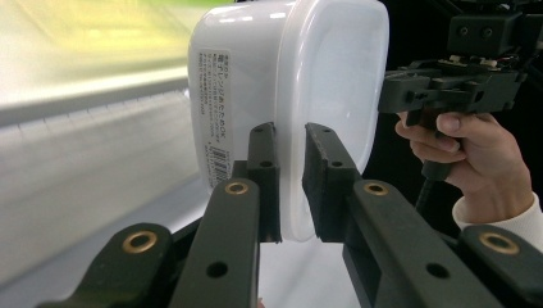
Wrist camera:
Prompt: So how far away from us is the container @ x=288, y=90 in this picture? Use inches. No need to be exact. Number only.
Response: 4

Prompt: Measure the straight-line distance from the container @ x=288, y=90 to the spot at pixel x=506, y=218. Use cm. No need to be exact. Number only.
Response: 28

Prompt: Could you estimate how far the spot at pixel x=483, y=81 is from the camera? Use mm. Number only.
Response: 198

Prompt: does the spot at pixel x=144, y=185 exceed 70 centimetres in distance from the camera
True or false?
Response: false

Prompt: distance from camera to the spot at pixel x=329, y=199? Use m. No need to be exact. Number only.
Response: 0.08

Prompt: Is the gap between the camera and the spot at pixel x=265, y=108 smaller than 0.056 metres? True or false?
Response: false

